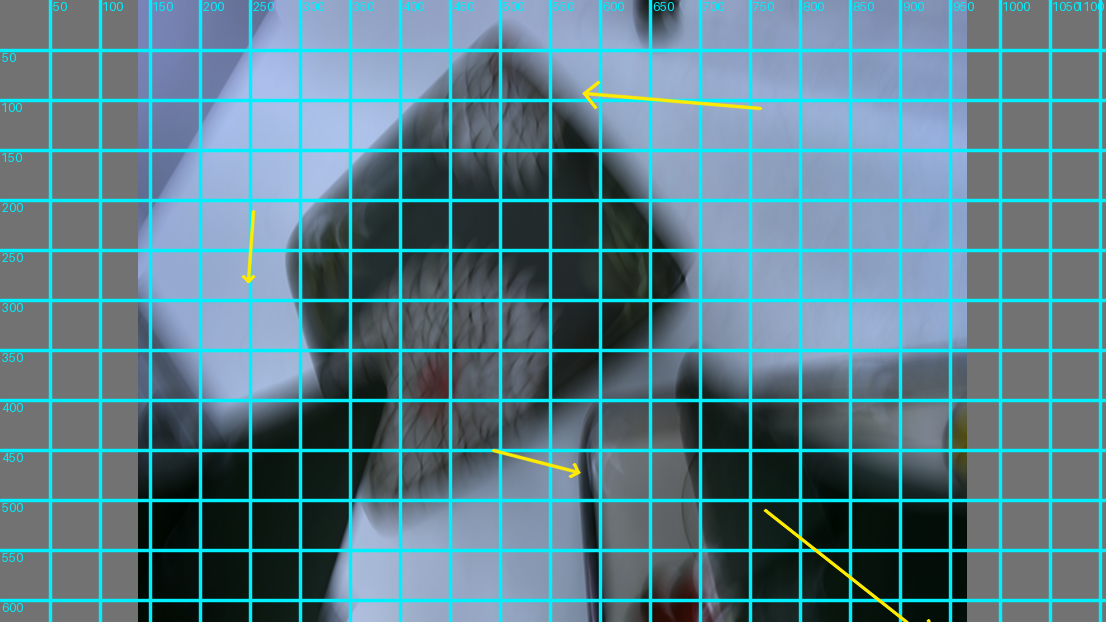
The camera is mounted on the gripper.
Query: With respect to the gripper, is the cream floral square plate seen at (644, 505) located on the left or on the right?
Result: Right.
